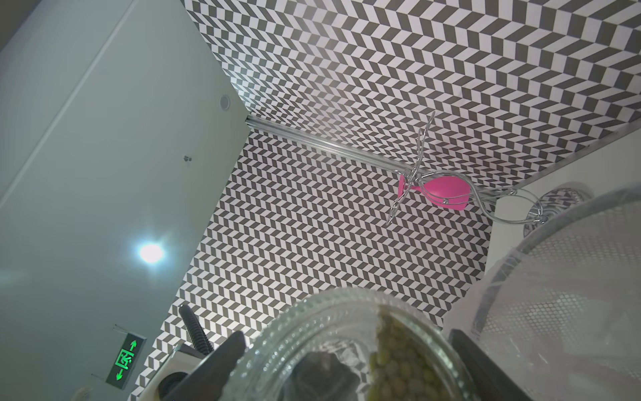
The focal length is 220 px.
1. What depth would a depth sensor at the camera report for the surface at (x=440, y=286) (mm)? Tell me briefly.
I'd say 705mm.
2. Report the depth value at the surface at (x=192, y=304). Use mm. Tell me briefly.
Depth: 739mm.
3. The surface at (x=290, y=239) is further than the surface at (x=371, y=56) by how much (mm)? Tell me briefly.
282mm, approximately.
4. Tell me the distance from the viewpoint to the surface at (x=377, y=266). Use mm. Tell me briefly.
Around 730mm.
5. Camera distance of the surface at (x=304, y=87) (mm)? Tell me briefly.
Depth: 654mm.
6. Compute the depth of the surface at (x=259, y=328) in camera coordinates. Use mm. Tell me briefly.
Roughly 706mm.
